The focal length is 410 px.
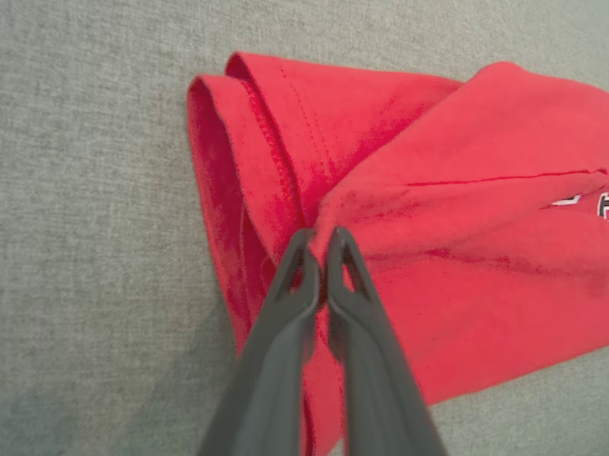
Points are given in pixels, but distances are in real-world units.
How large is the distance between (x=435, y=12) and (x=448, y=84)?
61mm

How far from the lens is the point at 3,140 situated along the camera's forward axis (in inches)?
4.19

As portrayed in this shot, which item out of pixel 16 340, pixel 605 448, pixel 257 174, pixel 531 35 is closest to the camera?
pixel 16 340

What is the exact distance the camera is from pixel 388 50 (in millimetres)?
187

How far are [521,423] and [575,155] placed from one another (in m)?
0.139

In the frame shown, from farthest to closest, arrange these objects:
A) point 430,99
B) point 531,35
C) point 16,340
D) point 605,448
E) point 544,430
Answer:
point 531,35
point 605,448
point 544,430
point 430,99
point 16,340

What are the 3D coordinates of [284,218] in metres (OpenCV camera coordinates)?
(-0.006, -0.003, 0.126)

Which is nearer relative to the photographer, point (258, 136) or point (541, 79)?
point (258, 136)

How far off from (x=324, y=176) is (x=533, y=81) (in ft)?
0.464

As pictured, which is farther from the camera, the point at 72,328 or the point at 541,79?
the point at 541,79

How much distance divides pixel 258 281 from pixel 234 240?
0.049ft

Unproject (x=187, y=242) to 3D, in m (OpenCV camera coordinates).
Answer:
(-0.036, 0.004, 0.125)

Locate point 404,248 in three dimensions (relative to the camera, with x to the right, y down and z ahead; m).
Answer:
(0.036, 0.007, 0.143)

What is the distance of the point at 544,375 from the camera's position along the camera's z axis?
20.1cm

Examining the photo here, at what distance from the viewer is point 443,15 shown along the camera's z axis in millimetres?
219

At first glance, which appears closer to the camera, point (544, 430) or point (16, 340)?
point (16, 340)

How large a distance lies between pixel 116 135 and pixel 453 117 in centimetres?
12.4

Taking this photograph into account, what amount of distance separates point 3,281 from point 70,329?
0.020 meters

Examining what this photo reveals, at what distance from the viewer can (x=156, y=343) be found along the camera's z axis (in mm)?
117

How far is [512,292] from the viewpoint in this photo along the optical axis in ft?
0.626

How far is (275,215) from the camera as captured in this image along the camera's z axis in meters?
0.125

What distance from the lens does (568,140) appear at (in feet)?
0.678

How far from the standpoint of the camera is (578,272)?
0.213 meters
